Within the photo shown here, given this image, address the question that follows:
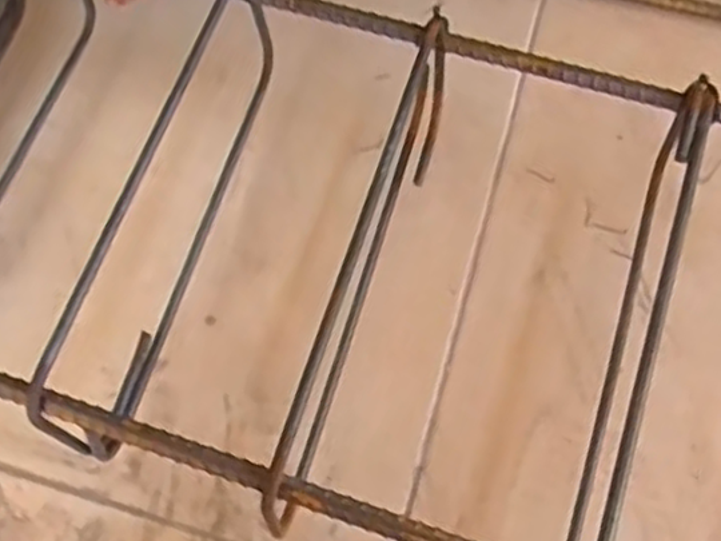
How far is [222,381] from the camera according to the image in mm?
551

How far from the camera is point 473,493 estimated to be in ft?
1.717

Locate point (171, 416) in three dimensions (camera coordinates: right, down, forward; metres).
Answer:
(-0.121, 0.093, 0.546)

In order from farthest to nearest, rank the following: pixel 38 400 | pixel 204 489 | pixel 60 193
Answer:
pixel 60 193 → pixel 204 489 → pixel 38 400

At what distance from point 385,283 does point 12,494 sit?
27.3 centimetres

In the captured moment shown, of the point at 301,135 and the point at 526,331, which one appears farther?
the point at 301,135

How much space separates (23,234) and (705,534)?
48.5 cm

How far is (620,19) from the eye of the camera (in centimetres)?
67.1

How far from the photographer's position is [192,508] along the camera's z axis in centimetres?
52.5

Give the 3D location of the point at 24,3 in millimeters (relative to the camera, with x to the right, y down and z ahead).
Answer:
(-257, -205, 650)

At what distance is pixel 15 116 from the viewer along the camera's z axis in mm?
644

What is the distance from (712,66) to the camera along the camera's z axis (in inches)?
25.46

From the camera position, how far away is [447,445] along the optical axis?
53.7 centimetres

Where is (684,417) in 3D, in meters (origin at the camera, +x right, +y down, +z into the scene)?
(0.201, 0.091, 0.541)

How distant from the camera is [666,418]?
54.3 cm

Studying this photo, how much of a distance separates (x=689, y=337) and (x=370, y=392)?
0.680 feet

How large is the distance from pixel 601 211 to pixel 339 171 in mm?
184

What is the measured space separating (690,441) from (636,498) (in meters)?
0.049

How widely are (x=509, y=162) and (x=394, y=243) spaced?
0.106 meters

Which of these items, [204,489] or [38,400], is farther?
[204,489]

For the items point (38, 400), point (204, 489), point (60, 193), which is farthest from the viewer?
point (60, 193)

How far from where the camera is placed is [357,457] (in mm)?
534

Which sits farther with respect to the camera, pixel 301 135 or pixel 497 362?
pixel 301 135
